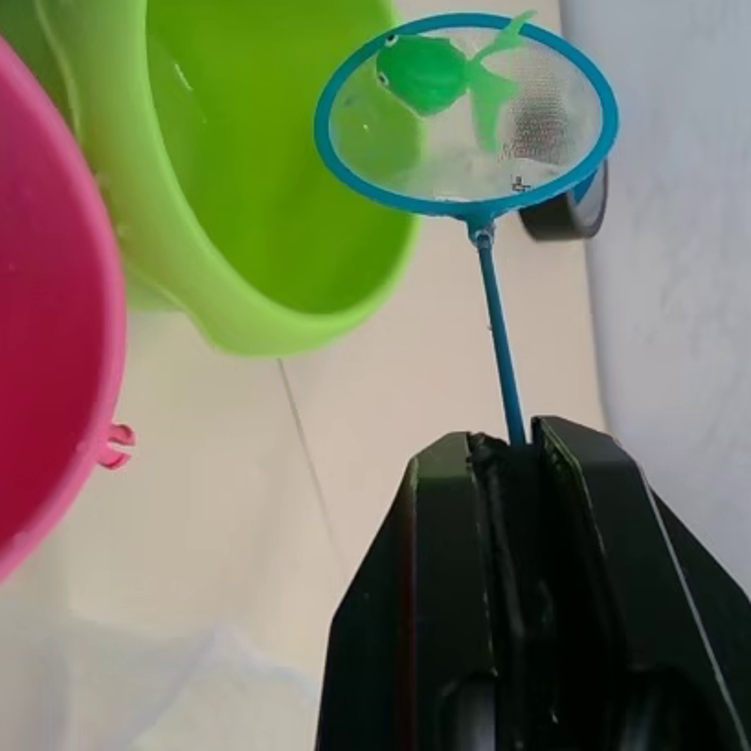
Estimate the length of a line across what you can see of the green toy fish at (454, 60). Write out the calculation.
Physical span ≈ 3.7 cm
Edges: (389, 36), (518, 84)
Apparent span = √((518 - 389)² + (84 - 36)²) = 138 px
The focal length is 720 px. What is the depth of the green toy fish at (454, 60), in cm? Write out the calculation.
Distance = focal length × physical span / apparent span = 720 × 3.7 / 138 = 19.3 cm
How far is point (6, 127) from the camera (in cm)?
12.5
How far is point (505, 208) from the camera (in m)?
0.170
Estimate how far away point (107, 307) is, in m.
0.136
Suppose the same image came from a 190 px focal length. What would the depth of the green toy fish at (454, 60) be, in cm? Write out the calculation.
Distance = focal length × physical span / apparent span = 190 × 3.7 / 138 = 5.1 cm
